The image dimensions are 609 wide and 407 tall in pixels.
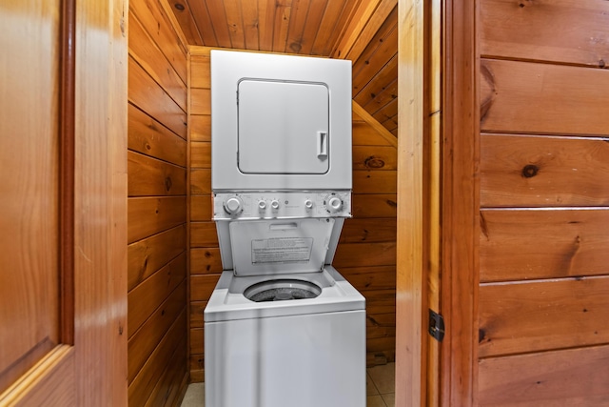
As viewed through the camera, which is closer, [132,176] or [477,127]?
[477,127]

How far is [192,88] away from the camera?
2.02 metres

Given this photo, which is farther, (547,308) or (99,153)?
(547,308)

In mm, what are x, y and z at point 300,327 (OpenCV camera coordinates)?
(-20, 568, 1261)

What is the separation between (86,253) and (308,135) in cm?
118

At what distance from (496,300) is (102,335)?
834mm

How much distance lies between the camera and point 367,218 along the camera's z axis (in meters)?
2.18

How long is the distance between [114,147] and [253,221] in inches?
37.2

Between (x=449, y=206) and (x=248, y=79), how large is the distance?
1.20 metres

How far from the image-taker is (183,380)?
1.91 meters

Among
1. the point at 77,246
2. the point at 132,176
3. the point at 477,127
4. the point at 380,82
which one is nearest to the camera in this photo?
the point at 77,246

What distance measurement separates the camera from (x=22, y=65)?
13.5 inches

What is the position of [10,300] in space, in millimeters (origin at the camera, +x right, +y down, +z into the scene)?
(-352, 116, 329)

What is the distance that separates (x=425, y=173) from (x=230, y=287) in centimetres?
123

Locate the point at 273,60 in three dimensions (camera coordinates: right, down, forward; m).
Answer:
(-0.16, -0.75, 1.44)

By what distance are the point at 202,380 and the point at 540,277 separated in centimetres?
219

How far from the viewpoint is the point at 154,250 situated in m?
1.44

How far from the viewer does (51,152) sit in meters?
0.39

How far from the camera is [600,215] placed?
695mm

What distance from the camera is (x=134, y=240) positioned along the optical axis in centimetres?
122

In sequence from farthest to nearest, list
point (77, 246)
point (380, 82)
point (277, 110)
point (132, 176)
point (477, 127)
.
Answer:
point (380, 82)
point (277, 110)
point (132, 176)
point (477, 127)
point (77, 246)

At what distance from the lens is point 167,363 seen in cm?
163
